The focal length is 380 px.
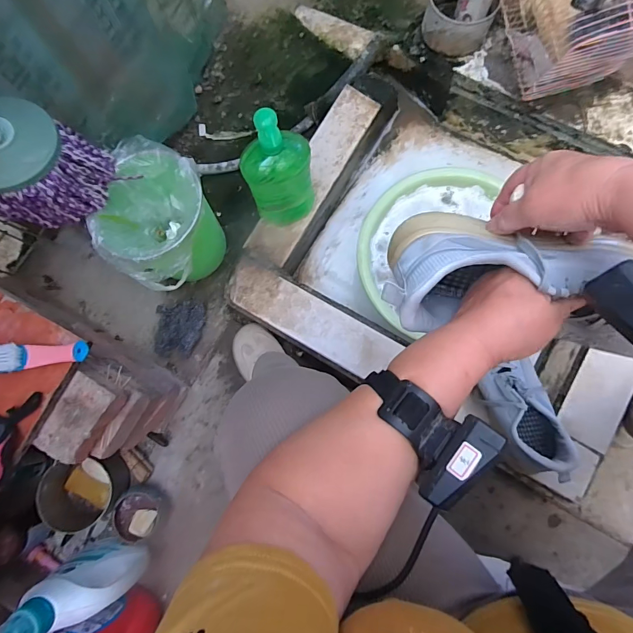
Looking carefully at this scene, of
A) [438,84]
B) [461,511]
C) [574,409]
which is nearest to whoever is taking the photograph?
[574,409]

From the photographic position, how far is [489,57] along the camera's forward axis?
0.80 m

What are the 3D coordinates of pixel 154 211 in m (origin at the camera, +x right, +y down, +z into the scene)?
(-0.332, -0.214, 0.776)

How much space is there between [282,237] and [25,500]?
0.68 meters

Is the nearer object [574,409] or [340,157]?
[574,409]

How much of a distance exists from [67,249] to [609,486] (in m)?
1.28

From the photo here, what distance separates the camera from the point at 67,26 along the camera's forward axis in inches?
26.30

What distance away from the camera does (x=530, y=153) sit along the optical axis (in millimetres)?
844

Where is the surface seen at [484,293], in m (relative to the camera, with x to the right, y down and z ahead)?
(0.139, -0.019, 0.318)

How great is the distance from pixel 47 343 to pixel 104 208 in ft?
0.93

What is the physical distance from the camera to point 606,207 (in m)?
0.26

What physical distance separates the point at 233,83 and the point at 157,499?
3.198 ft

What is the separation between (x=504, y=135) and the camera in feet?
2.78

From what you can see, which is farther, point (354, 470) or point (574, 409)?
point (574, 409)

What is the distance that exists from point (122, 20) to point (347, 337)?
2.495ft

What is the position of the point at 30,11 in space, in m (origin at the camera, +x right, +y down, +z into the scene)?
(-0.463, -0.492, 0.614)

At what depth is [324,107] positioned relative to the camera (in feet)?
2.85

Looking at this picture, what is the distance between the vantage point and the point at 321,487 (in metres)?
0.26

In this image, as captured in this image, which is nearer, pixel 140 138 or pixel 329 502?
pixel 329 502

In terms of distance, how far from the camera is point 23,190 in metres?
0.57

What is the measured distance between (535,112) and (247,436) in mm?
852

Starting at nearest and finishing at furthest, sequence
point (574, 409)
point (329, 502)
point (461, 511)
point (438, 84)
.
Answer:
point (329, 502), point (574, 409), point (461, 511), point (438, 84)

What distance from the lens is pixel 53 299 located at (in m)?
0.87
